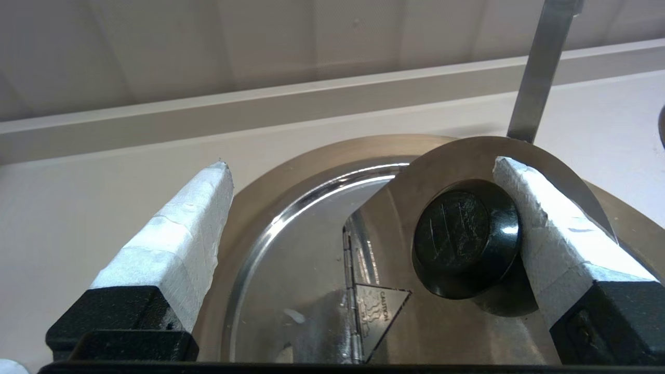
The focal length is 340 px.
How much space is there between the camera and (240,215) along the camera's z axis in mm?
212

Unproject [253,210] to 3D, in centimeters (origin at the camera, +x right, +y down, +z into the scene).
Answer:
(-5.0, 1.2, 21.3)

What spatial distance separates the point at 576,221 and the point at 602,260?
1.3 cm

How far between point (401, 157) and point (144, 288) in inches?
7.84

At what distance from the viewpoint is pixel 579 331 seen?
72mm

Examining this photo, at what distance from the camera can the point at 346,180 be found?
0.229m

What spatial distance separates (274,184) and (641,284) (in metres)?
0.192

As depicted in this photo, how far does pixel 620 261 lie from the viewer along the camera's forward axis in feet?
0.239

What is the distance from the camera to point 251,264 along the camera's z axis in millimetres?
192

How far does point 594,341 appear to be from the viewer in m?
0.068

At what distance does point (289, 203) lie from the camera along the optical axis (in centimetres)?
21.6

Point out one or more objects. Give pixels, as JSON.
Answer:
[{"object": "black knob", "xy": [465, 239]}]

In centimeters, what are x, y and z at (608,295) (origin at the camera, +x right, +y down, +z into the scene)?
(5.3, 2.0, 6.5)

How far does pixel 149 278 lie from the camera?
69mm
